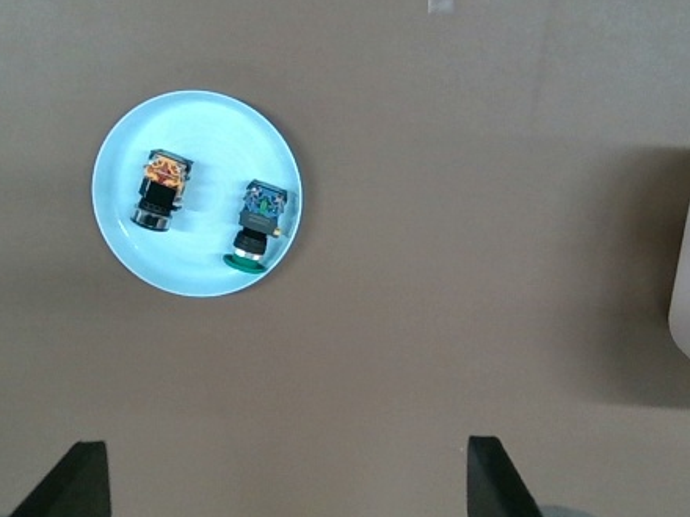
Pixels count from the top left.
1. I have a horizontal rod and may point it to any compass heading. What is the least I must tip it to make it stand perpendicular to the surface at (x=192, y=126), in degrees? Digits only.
88
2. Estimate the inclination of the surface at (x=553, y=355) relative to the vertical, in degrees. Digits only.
90
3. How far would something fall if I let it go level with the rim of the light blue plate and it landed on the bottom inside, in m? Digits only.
0.016
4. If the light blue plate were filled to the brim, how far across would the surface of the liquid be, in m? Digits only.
0.176
